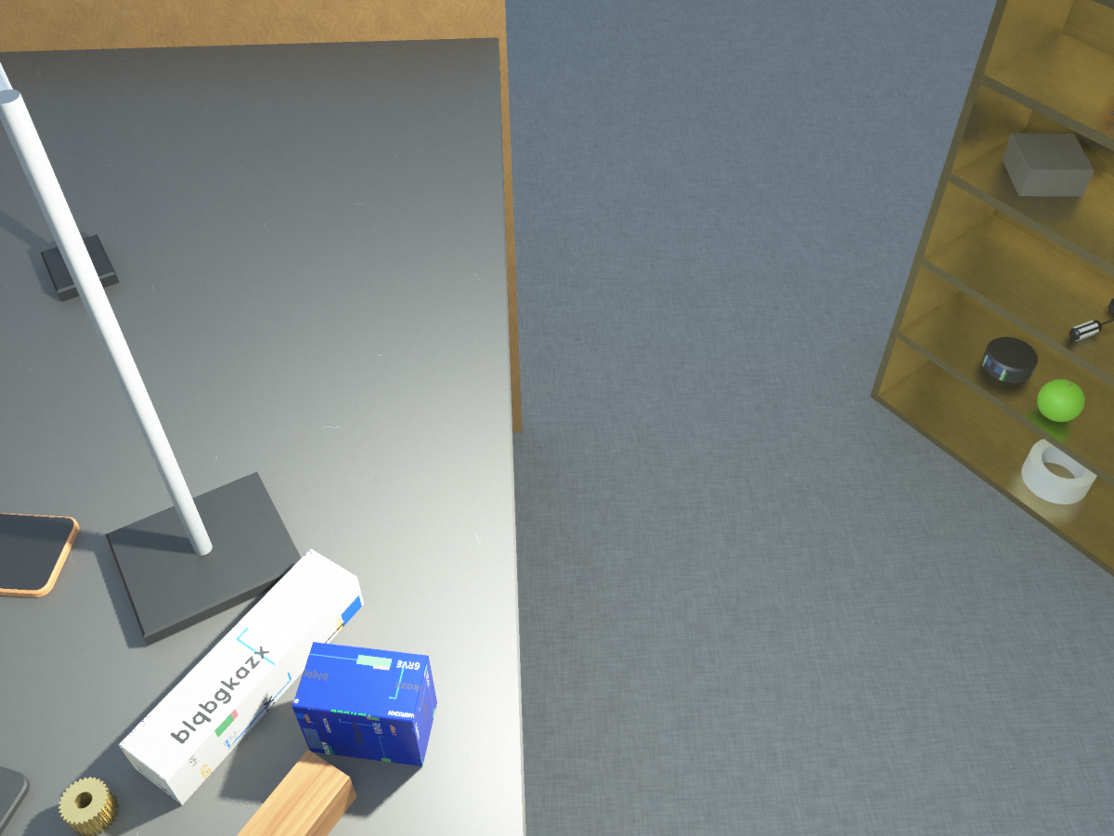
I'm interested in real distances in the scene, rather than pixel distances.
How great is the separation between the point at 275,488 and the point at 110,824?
0.948ft

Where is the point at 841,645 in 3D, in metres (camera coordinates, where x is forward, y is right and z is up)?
(1.675, 0.451, -0.360)

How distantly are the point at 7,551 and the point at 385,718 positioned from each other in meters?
0.372

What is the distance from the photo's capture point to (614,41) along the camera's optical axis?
9.621 feet

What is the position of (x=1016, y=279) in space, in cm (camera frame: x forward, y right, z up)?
(172.7, 75.2, 22.7)

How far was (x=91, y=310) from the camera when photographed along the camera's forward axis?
0.633m

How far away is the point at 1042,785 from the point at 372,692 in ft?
4.009

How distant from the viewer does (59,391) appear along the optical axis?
0.963 m

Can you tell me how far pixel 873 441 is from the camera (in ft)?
6.421

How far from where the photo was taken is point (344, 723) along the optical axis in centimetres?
69.0

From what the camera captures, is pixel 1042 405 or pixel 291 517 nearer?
pixel 291 517

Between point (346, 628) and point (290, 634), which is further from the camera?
point (346, 628)

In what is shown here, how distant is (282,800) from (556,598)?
107.0 cm

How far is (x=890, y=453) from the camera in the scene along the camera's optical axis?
6.357ft

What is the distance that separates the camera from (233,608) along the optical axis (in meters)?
0.810

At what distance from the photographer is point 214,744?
0.711 m

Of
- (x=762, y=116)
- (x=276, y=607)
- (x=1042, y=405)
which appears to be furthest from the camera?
(x=762, y=116)
